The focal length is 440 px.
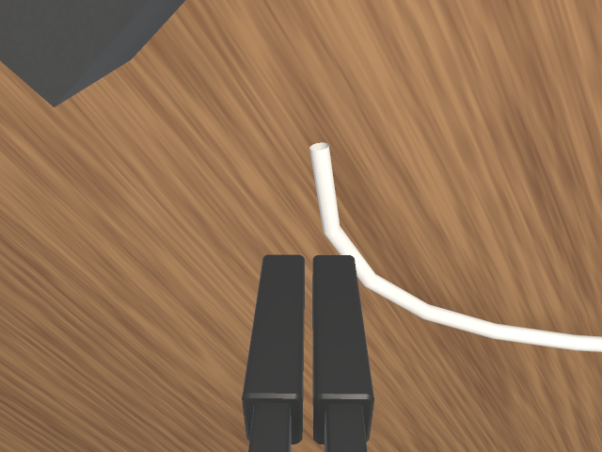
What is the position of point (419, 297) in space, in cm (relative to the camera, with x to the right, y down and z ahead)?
(4.3, 2.6, 15.9)

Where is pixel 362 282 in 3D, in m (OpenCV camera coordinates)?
(0.021, 0.019, 0.150)

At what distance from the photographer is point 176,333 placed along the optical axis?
6.86 inches

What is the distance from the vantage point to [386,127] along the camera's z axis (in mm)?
126

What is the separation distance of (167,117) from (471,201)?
95 millimetres

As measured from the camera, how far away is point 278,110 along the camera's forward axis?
0.125m

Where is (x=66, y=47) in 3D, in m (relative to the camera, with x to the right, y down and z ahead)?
(-0.041, -0.031, 0.079)

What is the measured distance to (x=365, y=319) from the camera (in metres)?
0.166

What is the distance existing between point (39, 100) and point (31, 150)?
0.66 inches

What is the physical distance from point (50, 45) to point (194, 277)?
9.5 cm

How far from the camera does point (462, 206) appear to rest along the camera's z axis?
0.456ft

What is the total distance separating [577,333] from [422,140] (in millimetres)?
102

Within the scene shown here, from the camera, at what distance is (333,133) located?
128 millimetres

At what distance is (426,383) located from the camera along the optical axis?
0.606 feet

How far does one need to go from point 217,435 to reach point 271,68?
6.72 inches

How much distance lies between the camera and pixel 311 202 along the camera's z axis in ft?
0.460

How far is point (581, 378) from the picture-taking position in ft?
0.588

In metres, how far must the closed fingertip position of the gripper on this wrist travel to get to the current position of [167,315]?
0.092

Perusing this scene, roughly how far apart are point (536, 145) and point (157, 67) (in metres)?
0.108
